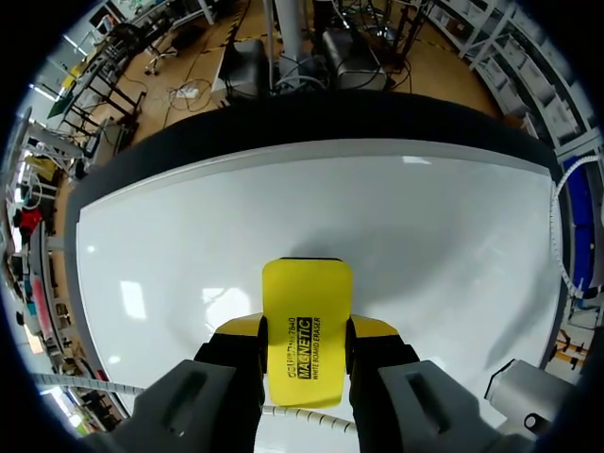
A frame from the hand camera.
nearer the camera, point (x=323, y=260) or point (x=315, y=142) ... Point (x=323, y=260)
larger camera distance point (x=203, y=272) or point (x=347, y=340) ... Point (x=203, y=272)
point (x=438, y=320) distance to camera ... 13.3 centimetres
distance camera to point (x=420, y=156) ... 14.5 centimetres
point (x=147, y=279) z-depth ... 15.1 centimetres
point (x=203, y=272) distance from point (x=347, y=340) ... 12.4 centimetres
